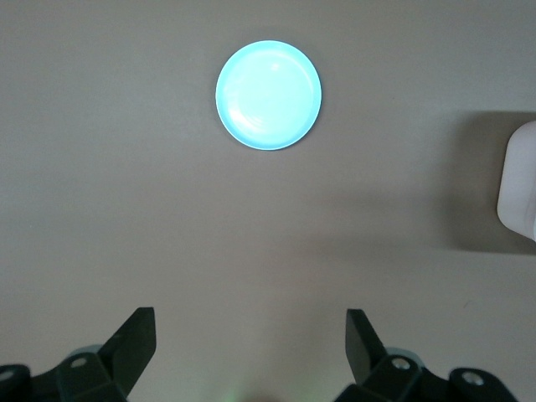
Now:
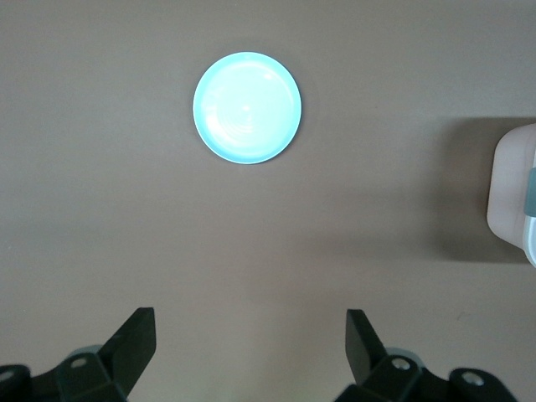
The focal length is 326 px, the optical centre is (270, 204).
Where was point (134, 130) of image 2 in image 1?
[156, 113]
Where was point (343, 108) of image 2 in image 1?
[362, 98]
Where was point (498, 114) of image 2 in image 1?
[512, 108]
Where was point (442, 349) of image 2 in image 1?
[447, 335]
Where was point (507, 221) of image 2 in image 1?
[517, 212]
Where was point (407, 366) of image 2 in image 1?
on the gripper
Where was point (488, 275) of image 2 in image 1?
[495, 265]
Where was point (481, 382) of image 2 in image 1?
on the gripper
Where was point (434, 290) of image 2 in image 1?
[442, 278]
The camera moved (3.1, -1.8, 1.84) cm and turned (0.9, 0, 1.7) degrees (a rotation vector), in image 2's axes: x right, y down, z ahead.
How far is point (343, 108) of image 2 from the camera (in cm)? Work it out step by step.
Match in image 1: (362, 98)
Lens distortion: small
Corrected for the turn = (362, 98) rotated by (-0.9, 0, -1.7) degrees = (358, 101)
Shift in x = 358 - 343 = 15 px
Pixels from centre = 358 - 270 = 88 px
Depth = (focal length * move right - pixels from centre * move ahead) / shift = (326 * 3.1 - 88 * 1.84) / 15 = (1010.6 - 161.92) / 15 = 848.68 / 15 = 56.6 cm
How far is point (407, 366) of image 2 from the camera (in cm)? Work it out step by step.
Match in image 1: it moves with the camera, so can't triangulate
Estimated depth ~ 10.2 cm
